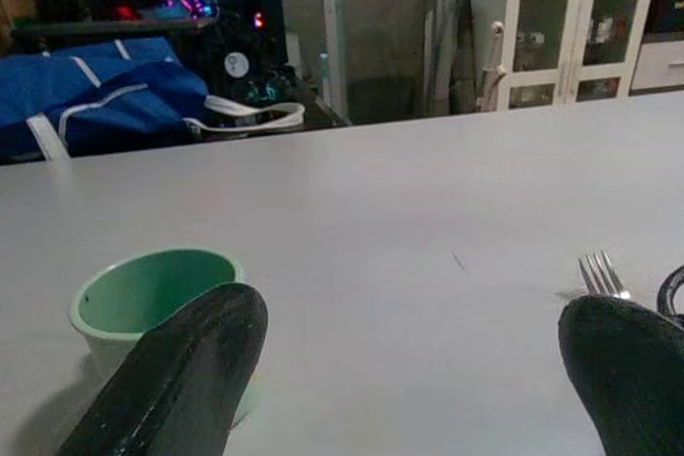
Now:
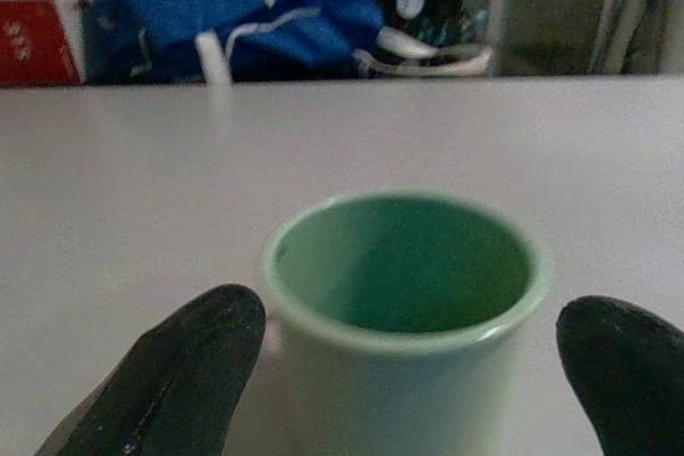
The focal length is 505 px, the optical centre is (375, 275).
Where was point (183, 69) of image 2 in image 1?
[19, 148]
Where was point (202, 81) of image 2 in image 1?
[41, 157]
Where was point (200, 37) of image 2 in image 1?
[31, 120]
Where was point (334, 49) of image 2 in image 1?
[164, 117]
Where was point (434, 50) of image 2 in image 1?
[257, 110]
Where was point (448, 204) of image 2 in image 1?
[202, 251]
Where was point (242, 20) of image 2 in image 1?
[71, 101]
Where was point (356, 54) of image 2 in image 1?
[186, 119]
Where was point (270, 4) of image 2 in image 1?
[96, 85]
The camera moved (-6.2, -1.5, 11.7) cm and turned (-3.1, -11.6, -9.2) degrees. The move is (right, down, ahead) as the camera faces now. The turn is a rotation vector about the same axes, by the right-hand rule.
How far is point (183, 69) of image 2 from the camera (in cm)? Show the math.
In image 1: (19, 148)
Lens distortion: small
Without the rotation = (19, 148) rotated by (3.1, 11.6, 9.2) degrees = (173, 91)
Disparity in y = 91 − 69 = 22 px
Pixels from centre = 91 − 275 = -184 px
Depth = (focal length × move down − pixels from centre × move ahead) ÷ disparity = (505 × (-1.5) − (-184) × 11.7) ÷ 22 = (-757.5 − (-2152.8)) ÷ 22 = 1395.3 ÷ 22 = 63.4 cm
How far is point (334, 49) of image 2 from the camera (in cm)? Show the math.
In image 1: (164, 117)
Lens distortion: small
Without the rotation = (164, 117) rotated by (3.1, 11.6, 9.2) degrees = (301, 73)
Disparity in x = 301 − 334 = -33 px
Pixels from centre = 301 − 375 = -74 px
Depth = (focal length × move right − pixels from centre × move ahead) ÷ disparity = (505 × (-6.2) − (-74) × 11.7) ÷ (-33) = (-3131 − (-865.8)) ÷ (-33) = -2265.2 ÷ (-33) = 68.6 cm
